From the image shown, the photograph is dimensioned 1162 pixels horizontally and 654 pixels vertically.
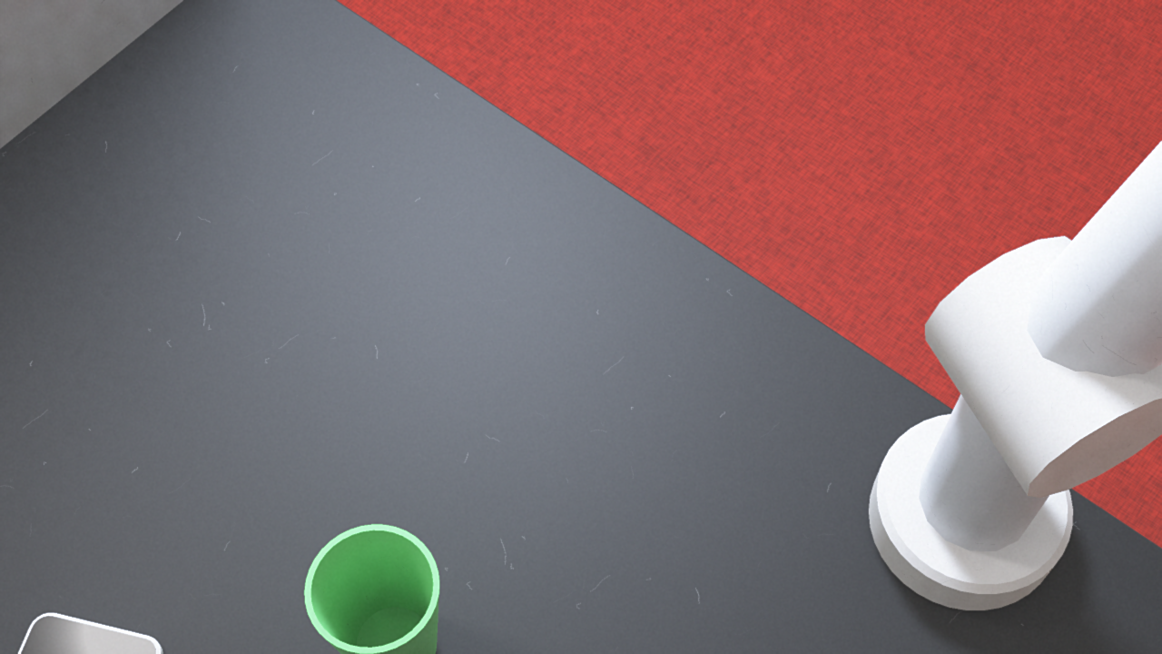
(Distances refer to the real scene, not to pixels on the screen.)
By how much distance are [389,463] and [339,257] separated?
0.146 meters

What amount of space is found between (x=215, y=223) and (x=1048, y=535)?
535 mm

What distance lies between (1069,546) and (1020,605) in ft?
0.155

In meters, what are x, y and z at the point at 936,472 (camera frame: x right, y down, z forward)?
(0.184, 0.076, 0.764)

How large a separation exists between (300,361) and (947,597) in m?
0.398

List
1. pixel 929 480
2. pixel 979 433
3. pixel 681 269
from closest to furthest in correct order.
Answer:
1. pixel 979 433
2. pixel 929 480
3. pixel 681 269

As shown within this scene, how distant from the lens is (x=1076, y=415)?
620 mm

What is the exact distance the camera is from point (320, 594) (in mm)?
734

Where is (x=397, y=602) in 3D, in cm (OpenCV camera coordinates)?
(-10.0, 15.0, 80.1)

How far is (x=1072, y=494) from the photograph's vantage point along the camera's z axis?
840 millimetres

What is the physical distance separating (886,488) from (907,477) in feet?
0.045

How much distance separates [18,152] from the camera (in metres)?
0.963

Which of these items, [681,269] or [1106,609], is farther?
[681,269]

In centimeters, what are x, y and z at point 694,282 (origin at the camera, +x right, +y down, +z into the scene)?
(7.0, -2.7, 91.0)

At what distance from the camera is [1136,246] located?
1.908 feet

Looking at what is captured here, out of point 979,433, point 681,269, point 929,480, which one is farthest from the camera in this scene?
point 681,269

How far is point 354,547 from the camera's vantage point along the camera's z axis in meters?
0.742

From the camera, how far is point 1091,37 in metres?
1.889

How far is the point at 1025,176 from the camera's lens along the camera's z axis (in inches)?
70.23

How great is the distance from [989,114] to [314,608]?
1344mm

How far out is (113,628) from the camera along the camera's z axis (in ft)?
2.618

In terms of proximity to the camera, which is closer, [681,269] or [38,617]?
[38,617]

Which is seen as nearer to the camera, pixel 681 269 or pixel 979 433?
pixel 979 433
